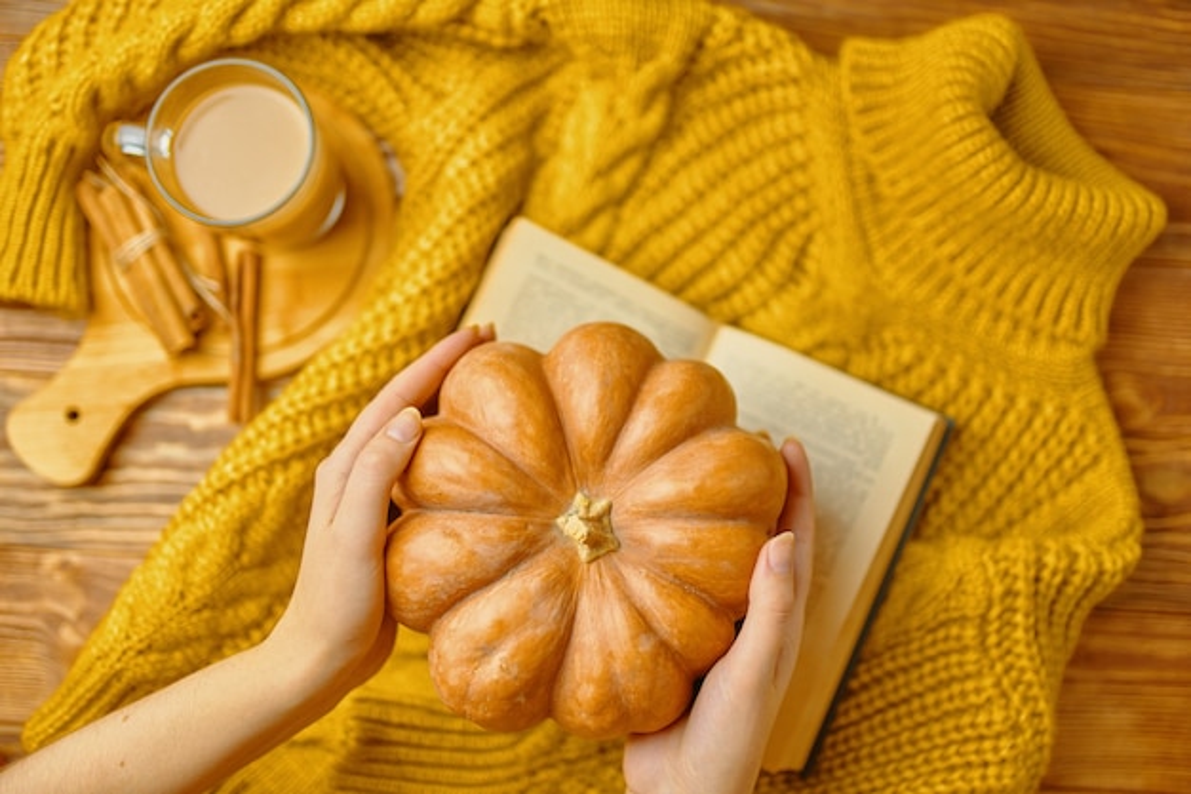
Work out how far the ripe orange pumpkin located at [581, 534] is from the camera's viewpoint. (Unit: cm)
56.5 cm.

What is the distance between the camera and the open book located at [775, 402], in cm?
Estimated at 72.9 cm.

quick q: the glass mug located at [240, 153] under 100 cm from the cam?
yes

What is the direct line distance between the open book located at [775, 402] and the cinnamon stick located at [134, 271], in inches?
Best guess: 13.4 in.

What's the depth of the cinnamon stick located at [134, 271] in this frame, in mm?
Estimated at 732 mm.

